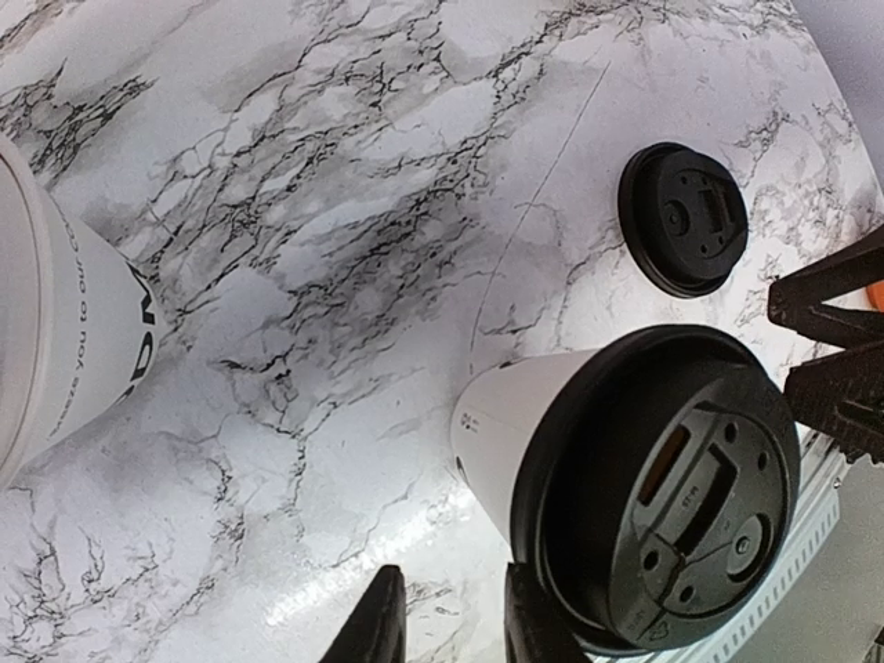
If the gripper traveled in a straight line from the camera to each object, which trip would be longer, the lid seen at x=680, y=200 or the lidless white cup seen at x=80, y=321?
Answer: The lid.
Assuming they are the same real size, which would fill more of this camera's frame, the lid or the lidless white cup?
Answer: The lidless white cup.
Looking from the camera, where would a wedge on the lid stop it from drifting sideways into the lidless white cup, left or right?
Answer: Left.
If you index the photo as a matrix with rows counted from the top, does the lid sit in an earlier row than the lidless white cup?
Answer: Yes.
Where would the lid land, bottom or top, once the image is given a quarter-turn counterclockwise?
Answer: Top.
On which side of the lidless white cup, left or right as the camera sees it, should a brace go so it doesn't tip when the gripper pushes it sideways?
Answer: Left.
